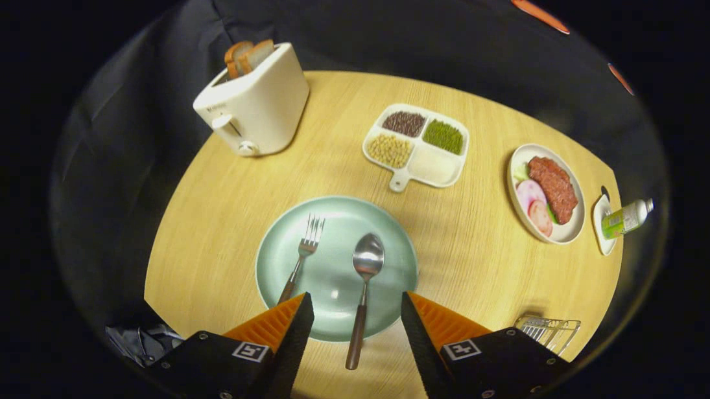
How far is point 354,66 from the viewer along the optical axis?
0.570 metres

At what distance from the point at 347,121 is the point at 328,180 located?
0.508 feet

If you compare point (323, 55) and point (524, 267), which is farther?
point (323, 55)

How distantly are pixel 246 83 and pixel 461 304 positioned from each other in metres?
0.448

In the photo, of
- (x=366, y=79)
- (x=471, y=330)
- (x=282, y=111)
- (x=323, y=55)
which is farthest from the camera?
(x=323, y=55)

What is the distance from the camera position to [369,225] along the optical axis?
28.2cm

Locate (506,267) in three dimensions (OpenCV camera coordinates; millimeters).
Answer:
(226, 112, 241)

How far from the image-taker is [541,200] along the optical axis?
255 millimetres

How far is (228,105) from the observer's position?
22.4cm

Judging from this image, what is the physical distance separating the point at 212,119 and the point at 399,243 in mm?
336

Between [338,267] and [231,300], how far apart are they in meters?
0.196

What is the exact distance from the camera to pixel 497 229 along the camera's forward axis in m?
0.269

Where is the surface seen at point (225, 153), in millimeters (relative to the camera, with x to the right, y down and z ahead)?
(-289, -121, 403)

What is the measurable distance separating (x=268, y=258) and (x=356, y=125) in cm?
30.6

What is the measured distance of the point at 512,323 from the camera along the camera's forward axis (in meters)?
0.197

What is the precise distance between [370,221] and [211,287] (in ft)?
0.998

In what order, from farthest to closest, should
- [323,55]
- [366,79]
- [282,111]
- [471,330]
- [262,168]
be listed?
1. [323,55]
2. [366,79]
3. [262,168]
4. [282,111]
5. [471,330]

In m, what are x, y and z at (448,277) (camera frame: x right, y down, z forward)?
(0.127, 0.120, 0.251)

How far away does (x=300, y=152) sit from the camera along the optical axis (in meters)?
0.369

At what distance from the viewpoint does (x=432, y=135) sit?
0.340 meters

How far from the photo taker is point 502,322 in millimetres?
203

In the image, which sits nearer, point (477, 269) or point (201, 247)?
point (477, 269)

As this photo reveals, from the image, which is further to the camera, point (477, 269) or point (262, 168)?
point (262, 168)
